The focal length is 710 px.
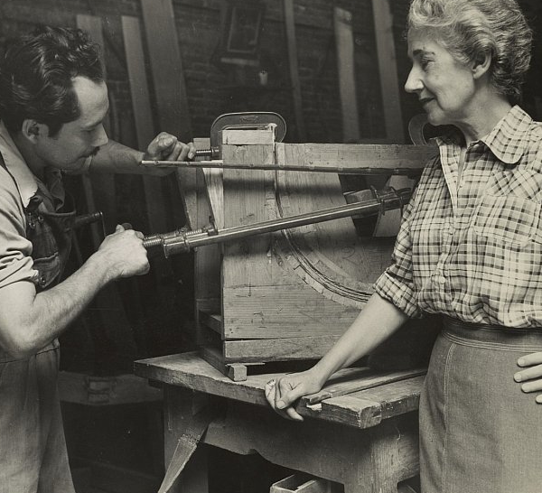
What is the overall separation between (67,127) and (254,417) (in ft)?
2.97

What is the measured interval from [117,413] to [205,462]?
28 centimetres

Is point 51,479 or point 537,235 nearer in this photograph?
point 537,235

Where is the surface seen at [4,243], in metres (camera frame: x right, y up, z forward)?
(-0.67, 0.01, 1.79)

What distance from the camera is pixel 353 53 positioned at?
6.69 ft

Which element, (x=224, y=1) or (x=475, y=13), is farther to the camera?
(x=224, y=1)

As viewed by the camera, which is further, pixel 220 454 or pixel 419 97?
pixel 220 454

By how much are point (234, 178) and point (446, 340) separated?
2.22 ft

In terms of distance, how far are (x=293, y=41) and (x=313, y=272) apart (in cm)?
67

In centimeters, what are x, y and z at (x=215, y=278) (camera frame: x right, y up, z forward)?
(-16, -9, 200)

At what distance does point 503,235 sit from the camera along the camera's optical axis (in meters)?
1.56

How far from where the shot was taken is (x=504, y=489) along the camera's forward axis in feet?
5.30

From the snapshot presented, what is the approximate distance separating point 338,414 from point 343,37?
1.07 meters

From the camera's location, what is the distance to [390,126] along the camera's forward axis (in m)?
2.02

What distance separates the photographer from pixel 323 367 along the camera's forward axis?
1714 mm

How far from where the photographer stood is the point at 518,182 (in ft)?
5.13

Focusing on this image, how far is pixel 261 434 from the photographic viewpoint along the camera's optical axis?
1.85m

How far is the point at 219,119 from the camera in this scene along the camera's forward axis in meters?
1.93

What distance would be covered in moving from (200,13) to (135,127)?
1.18ft

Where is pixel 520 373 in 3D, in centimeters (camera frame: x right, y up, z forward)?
(55, -28, 158)

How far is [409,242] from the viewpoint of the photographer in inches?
67.8
